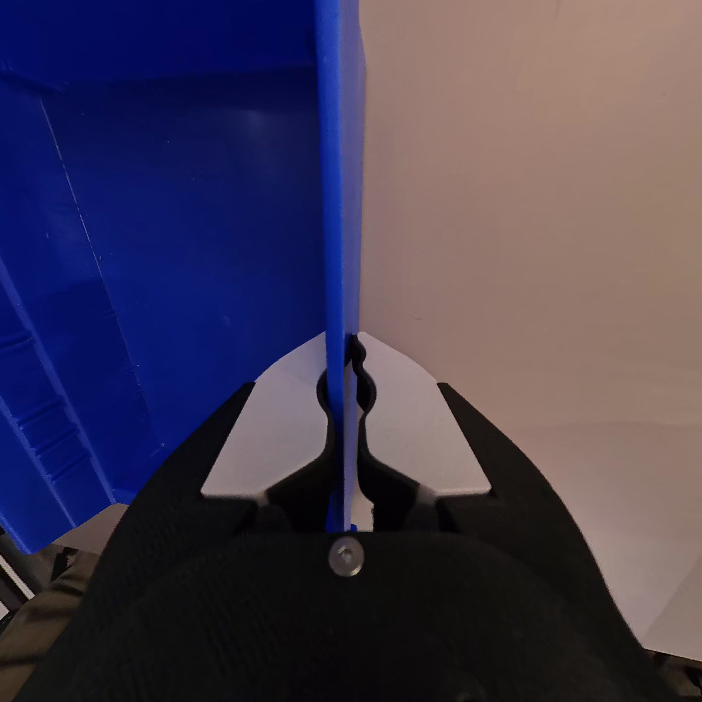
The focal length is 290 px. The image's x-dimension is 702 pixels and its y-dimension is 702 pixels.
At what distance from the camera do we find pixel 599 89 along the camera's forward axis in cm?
12.1

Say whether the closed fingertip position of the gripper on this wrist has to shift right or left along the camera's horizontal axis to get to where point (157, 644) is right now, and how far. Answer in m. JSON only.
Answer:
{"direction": "left", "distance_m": 0.026}

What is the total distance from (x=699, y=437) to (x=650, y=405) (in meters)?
0.035

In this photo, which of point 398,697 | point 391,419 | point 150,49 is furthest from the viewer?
point 150,49

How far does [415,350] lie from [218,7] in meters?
0.178

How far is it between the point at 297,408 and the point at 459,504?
4.8 cm

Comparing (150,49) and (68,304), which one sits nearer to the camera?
(150,49)

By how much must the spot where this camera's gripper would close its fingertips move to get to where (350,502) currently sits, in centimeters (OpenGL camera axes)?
(0.1, -9.0, -1.7)

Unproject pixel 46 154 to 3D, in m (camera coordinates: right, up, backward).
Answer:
(-0.177, 0.114, -0.171)

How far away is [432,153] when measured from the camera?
14.2cm

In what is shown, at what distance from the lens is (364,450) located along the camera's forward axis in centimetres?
7.3

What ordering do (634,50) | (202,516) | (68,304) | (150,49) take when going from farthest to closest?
(68,304) > (150,49) > (634,50) > (202,516)

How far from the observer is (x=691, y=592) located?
218mm

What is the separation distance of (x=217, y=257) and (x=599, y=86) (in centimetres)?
20.3

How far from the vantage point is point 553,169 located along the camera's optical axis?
0.134 meters

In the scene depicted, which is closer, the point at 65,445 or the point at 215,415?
the point at 215,415

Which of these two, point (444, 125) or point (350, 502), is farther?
point (350, 502)

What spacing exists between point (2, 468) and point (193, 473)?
0.200 meters

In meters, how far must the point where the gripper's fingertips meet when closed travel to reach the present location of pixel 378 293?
0.044

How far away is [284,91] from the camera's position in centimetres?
14.3

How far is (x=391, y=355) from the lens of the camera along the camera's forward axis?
0.360ft

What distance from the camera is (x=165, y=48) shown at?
0.135m

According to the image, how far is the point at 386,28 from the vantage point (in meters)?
0.126

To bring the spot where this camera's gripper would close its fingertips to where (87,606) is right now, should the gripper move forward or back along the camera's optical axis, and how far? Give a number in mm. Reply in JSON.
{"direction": "back", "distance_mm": 97}

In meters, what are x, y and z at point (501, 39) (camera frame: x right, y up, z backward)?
(0.062, 0.128, -0.121)

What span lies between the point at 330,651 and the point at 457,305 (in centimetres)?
15.8

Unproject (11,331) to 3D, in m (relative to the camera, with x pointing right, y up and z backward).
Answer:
(-0.191, 0.011, -0.166)
